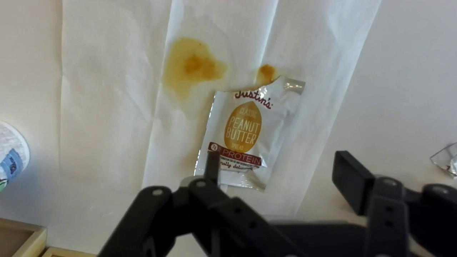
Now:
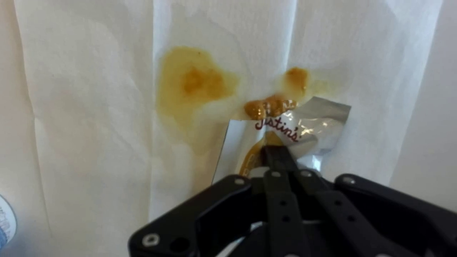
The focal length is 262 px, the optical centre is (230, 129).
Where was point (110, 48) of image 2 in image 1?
[133, 31]
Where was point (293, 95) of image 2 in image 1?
[263, 84]
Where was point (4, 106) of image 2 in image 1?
[38, 63]
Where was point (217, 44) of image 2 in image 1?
[214, 40]
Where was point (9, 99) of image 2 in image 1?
[44, 58]
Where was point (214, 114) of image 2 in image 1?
[205, 91]
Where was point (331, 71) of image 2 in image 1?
[291, 71]
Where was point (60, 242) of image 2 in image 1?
[68, 178]
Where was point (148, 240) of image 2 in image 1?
on the gripper
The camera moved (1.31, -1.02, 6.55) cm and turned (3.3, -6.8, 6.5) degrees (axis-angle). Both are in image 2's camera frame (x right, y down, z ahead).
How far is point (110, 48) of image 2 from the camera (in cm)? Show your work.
Same point in image 1: (133, 31)
Lens distortion: small
Corrected for the turn = (133, 31) rotated by (-3.3, 6.8, -6.5) degrees = (159, 60)
Parallax in x = 159 − 110 = 49 px
Pixels from centre = 159 − 230 = -71 px
Depth = (focal length × move right − pixels from centre × move ahead) ÷ parallax = (262 × 1.31 − (-71) × 6.55) ÷ 49 = (343.22 − (-465.05)) ÷ 49 = 808.27 ÷ 49 = 16.5 cm
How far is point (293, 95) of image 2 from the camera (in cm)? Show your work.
Same point in image 1: (263, 84)
Lens distortion: small
Corrected for the turn = (263, 84) rotated by (-3.3, 6.8, -6.5) degrees = (290, 93)
Parallax in x = 290 − 293 = -3 px, too small to triangulate
Estimated depth ≈ 16.7 cm
